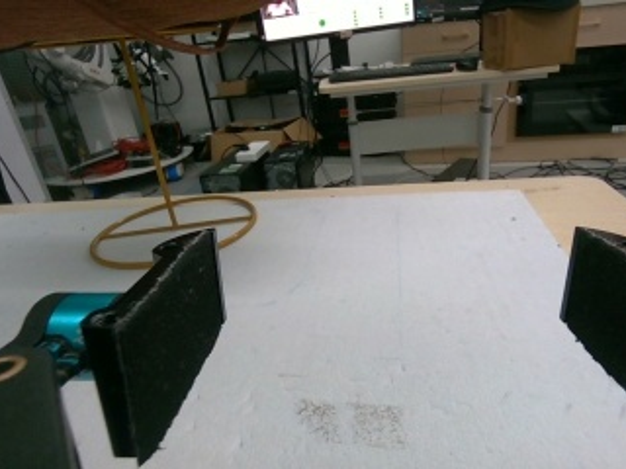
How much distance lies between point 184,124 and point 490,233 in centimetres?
354.5

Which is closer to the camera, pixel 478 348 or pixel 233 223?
pixel 478 348

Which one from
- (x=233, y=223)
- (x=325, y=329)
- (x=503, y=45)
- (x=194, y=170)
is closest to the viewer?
(x=325, y=329)

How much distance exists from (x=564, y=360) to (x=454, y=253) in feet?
0.427

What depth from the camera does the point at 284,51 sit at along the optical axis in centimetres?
331.8

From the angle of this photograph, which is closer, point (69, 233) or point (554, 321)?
point (554, 321)

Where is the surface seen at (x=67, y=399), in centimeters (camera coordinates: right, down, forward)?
(-13.4, 9.1, 24.3)

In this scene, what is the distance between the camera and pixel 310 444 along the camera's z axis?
7.60 inches

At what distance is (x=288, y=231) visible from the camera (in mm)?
407

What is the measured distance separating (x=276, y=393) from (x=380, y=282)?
0.118m

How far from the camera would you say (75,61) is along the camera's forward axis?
2.653 metres

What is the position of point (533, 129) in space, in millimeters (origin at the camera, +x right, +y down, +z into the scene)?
(1344, -640, 2484)

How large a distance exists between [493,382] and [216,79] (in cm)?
361.9

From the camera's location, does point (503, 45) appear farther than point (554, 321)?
Yes

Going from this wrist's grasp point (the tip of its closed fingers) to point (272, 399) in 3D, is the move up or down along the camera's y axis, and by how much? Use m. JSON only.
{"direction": "down", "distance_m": 0.079}

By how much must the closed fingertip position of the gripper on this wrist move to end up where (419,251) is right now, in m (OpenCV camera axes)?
(0.069, 0.007, 0.230)

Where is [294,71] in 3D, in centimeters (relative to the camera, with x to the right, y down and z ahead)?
(-13.1, -120.5, 315.1)

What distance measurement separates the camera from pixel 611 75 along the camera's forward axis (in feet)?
7.391

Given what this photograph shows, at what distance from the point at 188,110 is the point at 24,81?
106.9 centimetres

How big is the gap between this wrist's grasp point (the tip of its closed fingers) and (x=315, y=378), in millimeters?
139

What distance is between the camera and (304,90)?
3.226 m

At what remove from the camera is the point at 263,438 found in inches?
7.87

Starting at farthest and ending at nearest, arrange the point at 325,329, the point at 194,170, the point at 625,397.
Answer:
the point at 194,170, the point at 325,329, the point at 625,397

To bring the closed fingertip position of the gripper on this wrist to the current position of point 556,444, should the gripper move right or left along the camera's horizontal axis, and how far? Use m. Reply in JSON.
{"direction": "right", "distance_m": 0.086}

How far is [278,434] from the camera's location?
20.1cm

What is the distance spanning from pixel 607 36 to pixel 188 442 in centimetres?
279.0

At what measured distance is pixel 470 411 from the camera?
0.196m
